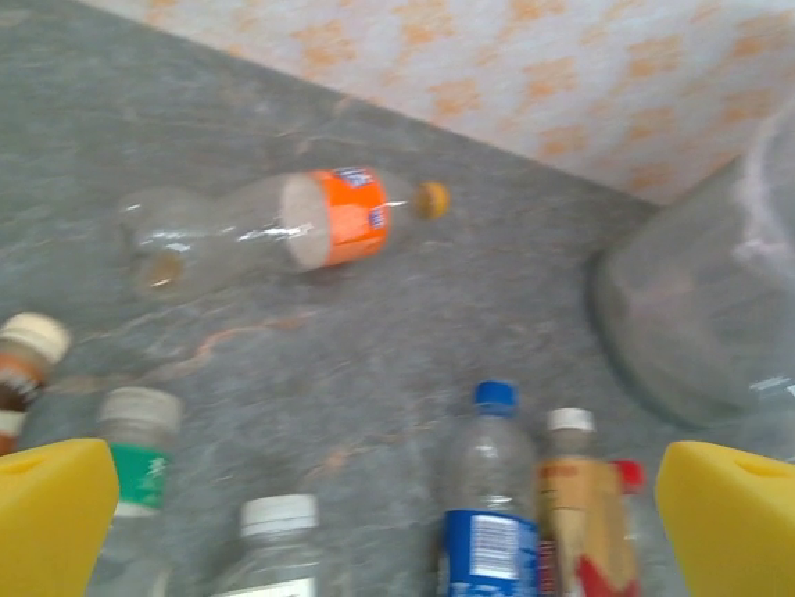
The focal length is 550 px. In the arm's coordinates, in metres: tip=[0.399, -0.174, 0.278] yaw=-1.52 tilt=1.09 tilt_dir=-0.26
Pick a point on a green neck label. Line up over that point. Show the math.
Green neck label: pixel (140, 465)
Where the gripper would land: (149, 557)
Offset right in the picture: about -0.017 m
Offset up in the picture: about 0.038 m
Picture right, in the arm's axes = (cos(yaw), sin(yaw)) = (cos(-1.52), sin(-1.52)) = (0.051, -0.999)
Picture up, in the arm's axes = (-sin(yaw), cos(yaw)) = (0.999, 0.051)
Move = offset right * picture right + offset up * picture up = -0.017 * (0.051, -0.999) + 0.038 * (0.999, 0.051) = (0.037, 0.019) m
Goal = tip + move = (0.399, -0.174) + (0.037, 0.019) = (0.436, -0.155) m
Distance to move = sqrt(0.037^2 + 0.019^2) = 0.042 m
Lined up before the move (within 0.02 m)? 0.042 >= 0.02, so no
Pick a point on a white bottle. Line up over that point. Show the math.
White bottle: pixel (304, 221)
Where the gripper would land: (149, 557)
Offset right in the picture: about 0.049 m
Offset up in the picture: about 0.199 m
Picture right, in the arm's axes = (cos(yaw), sin(yaw)) = (cos(-1.52), sin(-1.52)) = (0.051, -0.999)
Picture up, in the arm's axes = (-sin(yaw), cos(yaw)) = (0.999, 0.051)
Move = offset right * picture right + offset up * picture up = 0.049 * (0.051, -0.999) + 0.199 * (0.999, 0.051) = (0.201, -0.039) m
Goal = tip + move = (0.399, -0.174) + (0.201, -0.039) = (0.600, -0.213) m
Distance to move = sqrt(0.201^2 + (-0.039)^2) = 0.205 m
Lined up before the move (within 0.02 m)? 0.205 >= 0.02, so no
